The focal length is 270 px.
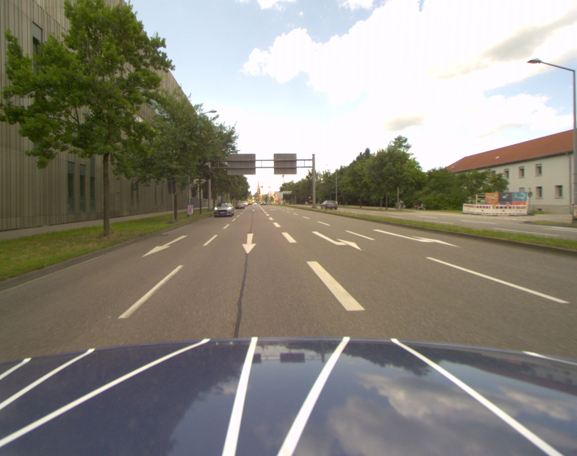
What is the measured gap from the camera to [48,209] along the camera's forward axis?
15267mm

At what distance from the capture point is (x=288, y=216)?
25194mm

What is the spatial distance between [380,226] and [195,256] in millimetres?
10601

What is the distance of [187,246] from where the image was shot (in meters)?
10.1

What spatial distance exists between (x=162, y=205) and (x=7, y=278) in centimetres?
3277

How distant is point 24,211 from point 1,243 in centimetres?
528

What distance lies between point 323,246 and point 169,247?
18.8 ft

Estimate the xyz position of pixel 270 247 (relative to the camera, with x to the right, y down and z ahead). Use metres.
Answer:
(-0.70, 0.64, 9.41)

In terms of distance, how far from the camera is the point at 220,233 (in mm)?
14126

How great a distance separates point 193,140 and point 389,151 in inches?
1249

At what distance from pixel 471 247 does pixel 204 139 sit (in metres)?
16.6

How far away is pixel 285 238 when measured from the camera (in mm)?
11657

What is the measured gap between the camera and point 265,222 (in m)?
19.3

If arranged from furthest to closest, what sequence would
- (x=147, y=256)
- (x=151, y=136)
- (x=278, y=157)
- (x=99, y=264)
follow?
(x=278, y=157), (x=151, y=136), (x=147, y=256), (x=99, y=264)

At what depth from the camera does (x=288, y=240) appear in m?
11.1

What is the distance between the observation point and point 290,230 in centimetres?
1426

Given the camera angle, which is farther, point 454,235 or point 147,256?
point 454,235

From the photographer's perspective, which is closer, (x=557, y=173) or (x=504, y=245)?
(x=504, y=245)

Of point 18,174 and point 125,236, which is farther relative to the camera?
point 18,174

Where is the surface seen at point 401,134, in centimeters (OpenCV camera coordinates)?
(2683, -2297, 6821)

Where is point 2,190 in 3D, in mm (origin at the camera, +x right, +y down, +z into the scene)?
(-14698, -1870, 12054)

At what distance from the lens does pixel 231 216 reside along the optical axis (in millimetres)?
27183

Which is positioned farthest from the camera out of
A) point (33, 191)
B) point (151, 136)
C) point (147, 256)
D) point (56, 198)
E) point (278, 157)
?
point (278, 157)
